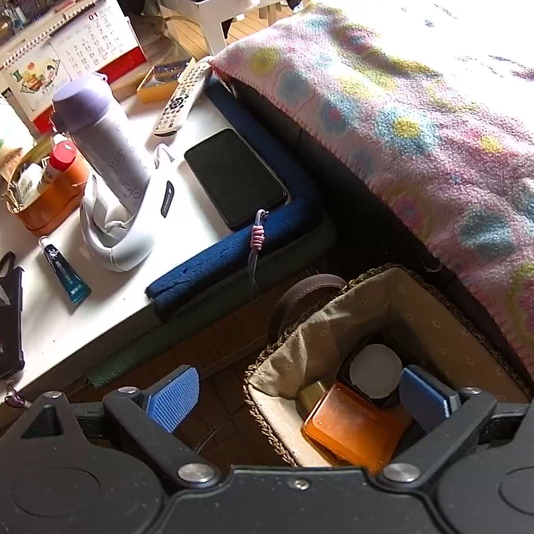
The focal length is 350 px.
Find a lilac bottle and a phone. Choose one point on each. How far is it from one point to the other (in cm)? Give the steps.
Lilac bottle: pixel (103, 135), depth ≈ 27.7 cm
Phone: pixel (236, 176), depth ≈ 38.6 cm
Offset in the image plane ≈ 12.0 cm
Depth offset = 38.6 - 27.7 = 10.9 cm
Straight-line distance = √(offset in the image plane² + depth offset²) = √(12.0² + 10.9²) = 16.2 cm
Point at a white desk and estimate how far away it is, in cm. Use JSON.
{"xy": [63, 330], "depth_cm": 34.1}
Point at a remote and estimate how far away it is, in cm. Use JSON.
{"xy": [182, 97], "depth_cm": 44.4}
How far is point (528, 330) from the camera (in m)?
0.225
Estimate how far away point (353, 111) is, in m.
0.319
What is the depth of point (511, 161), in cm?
24.7
